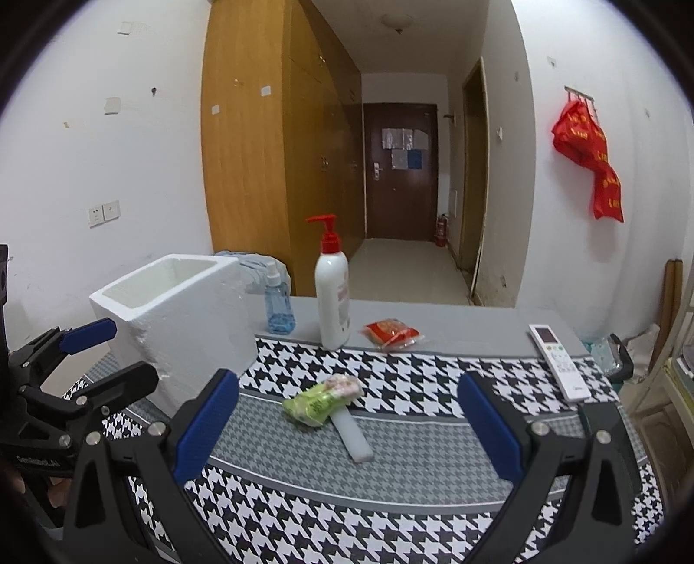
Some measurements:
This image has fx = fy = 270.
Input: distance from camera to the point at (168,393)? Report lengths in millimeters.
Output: 228 millimeters
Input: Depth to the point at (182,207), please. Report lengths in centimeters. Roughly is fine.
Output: 126 centimeters
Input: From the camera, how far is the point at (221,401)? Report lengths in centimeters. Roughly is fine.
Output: 9 centimeters
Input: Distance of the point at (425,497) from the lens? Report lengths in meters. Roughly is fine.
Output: 0.19 meters
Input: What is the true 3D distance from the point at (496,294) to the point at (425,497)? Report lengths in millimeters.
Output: 1606 millimeters
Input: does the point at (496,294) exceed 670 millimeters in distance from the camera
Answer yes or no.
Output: Yes
